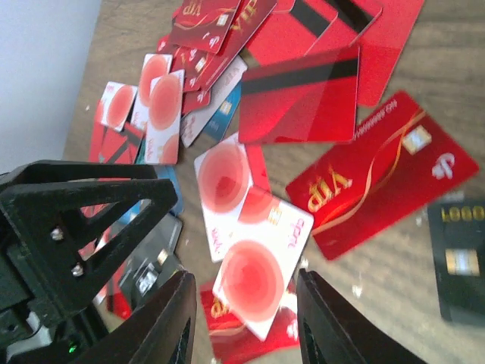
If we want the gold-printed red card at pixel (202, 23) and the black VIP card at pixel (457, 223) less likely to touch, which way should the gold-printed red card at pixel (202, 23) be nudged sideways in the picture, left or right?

left

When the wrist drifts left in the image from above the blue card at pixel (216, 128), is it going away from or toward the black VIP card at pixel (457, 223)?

away from

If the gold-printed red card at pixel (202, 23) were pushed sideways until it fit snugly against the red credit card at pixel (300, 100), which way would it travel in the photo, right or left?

right

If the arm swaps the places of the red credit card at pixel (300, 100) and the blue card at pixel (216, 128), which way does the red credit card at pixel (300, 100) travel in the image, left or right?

left

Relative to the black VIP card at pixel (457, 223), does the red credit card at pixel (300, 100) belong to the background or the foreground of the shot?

the background

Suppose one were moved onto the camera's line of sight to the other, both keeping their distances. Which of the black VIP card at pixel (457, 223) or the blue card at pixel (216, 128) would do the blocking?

the black VIP card

